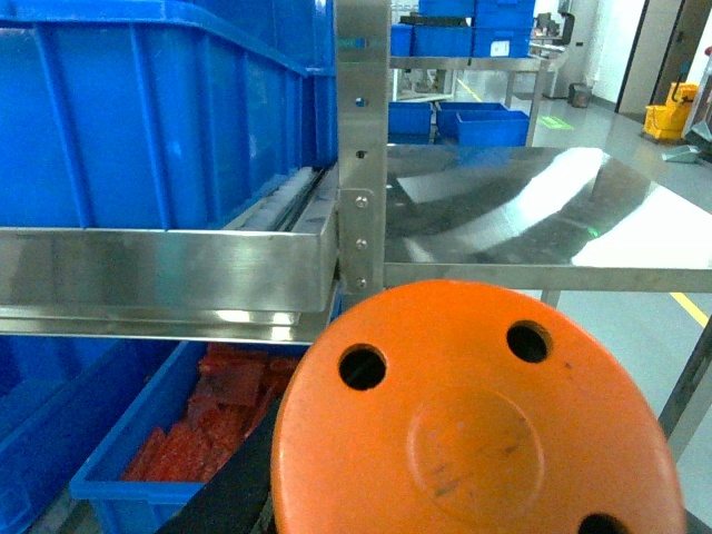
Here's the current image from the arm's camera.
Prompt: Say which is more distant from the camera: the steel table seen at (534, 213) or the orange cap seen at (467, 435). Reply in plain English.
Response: It's the steel table.

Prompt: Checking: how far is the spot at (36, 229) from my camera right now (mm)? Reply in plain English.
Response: The spot at (36, 229) sits about 341 mm away.

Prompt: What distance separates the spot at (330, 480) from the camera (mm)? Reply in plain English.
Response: 67 mm.

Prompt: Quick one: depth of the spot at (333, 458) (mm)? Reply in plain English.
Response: Roughly 69 mm from the viewpoint.

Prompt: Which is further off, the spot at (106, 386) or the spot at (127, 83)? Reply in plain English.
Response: The spot at (106, 386), it's more distant.

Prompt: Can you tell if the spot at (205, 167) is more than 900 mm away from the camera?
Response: Nope

